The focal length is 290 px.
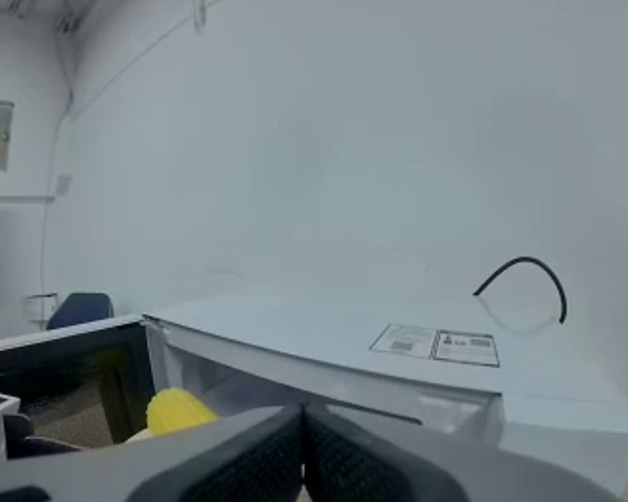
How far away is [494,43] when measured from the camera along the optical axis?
0.534m

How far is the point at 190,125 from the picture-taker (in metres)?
1.011

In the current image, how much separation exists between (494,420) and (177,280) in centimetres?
117.1

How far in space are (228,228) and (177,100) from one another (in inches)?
24.35

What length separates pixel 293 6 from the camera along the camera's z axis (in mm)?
770

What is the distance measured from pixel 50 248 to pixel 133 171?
1287 millimetres

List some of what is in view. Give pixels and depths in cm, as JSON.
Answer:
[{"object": "corn", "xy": [175, 412], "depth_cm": 20.1}]

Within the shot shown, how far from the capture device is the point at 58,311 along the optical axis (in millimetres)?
1172

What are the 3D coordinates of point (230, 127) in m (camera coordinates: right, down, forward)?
(-0.280, -0.418, 0.914)

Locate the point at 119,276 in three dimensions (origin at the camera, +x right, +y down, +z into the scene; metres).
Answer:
(-1.019, 0.133, 1.344)

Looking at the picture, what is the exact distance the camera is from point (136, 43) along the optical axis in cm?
120.8

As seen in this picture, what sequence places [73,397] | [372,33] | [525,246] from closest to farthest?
1. [73,397]
2. [525,246]
3. [372,33]

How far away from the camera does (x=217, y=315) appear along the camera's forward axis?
11.54 inches

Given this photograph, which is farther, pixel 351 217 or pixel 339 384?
pixel 351 217

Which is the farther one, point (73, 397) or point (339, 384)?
point (73, 397)

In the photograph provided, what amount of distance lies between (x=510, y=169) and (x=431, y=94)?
0.253m

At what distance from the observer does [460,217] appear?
0.616m

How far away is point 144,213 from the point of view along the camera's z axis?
1.186 meters
